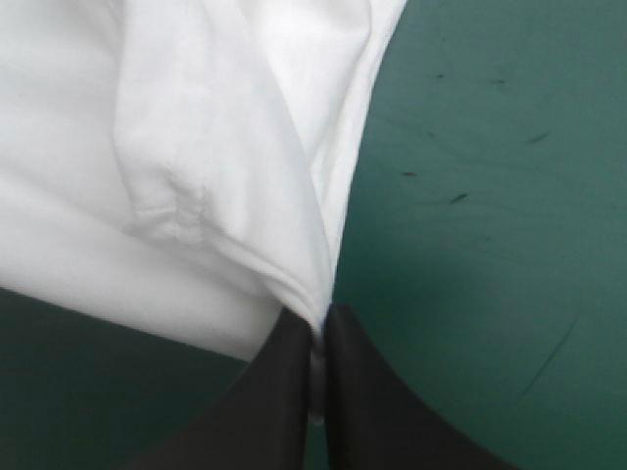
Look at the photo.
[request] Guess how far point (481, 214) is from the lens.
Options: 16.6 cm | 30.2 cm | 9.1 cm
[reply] 16.6 cm
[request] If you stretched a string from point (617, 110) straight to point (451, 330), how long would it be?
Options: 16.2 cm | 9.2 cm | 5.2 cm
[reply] 9.2 cm
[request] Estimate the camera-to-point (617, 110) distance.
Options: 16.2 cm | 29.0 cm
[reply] 16.2 cm
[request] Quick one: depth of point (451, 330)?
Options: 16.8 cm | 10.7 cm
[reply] 16.8 cm
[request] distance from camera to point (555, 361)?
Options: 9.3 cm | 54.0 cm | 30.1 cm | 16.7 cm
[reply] 16.7 cm
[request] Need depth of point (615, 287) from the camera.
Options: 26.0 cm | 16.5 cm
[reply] 16.5 cm
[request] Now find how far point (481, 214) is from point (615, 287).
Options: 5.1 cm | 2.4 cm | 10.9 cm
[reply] 5.1 cm
